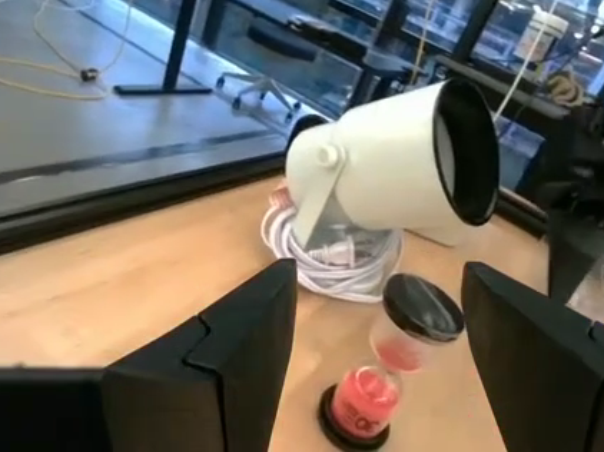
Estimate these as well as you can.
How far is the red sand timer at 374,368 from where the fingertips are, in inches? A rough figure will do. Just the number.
7

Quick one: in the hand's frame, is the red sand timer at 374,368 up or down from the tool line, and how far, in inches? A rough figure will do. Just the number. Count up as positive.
-5

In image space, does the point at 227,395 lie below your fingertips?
yes

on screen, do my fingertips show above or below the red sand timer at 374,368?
above

